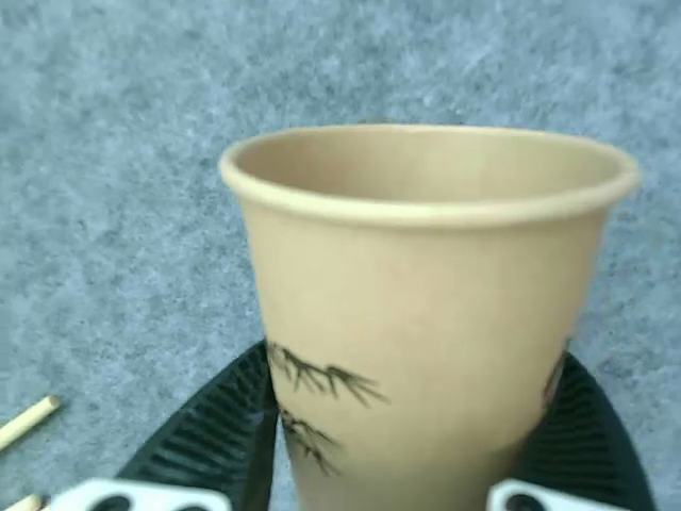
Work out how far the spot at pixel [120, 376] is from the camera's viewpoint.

The depth is 14.5 cm.

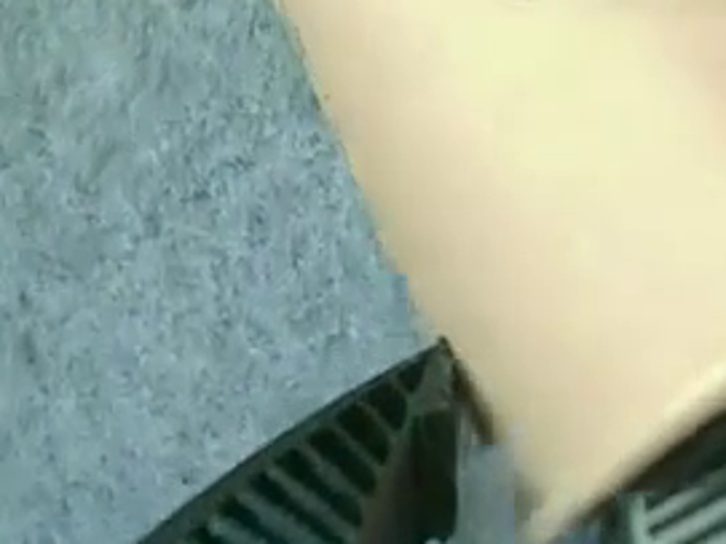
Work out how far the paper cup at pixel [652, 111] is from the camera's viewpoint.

The depth is 9.6 cm.

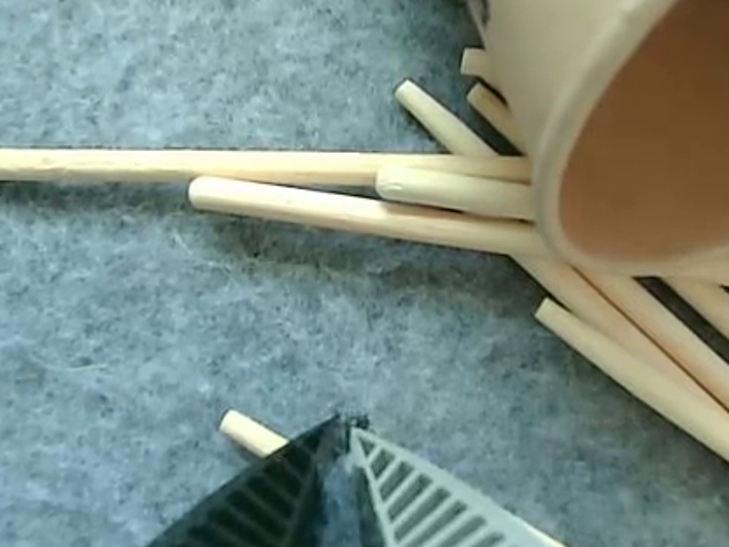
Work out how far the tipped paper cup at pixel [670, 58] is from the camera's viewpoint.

The depth is 12.3 cm.

